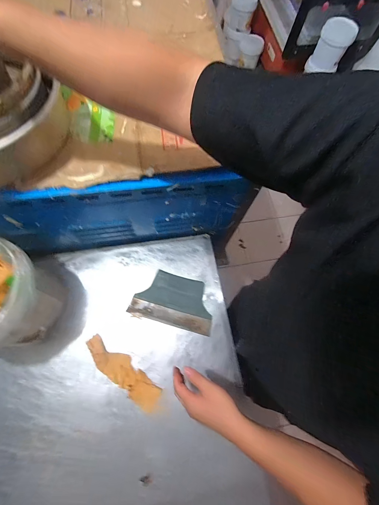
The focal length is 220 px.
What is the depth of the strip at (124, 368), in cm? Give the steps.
Endpoints: (88, 340), (160, 404)
Physical span ~ 21.6 cm
Apparent span = sqrt((160 - 88)**2 + (404 - 340)**2) = 96 px
Depth = focal length * physical span / apparent span = 220 * 21.6 / 96 = 49.5 cm
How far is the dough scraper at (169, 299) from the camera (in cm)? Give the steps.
Endpoints: (132, 297), (212, 319)
Physical span ~ 20.8 cm
Apparent span = sqrt((212 - 132)**2 + (319 - 297)**2) = 83 px
Depth = focal length * physical span / apparent span = 220 * 20.8 / 83 = 55.1 cm
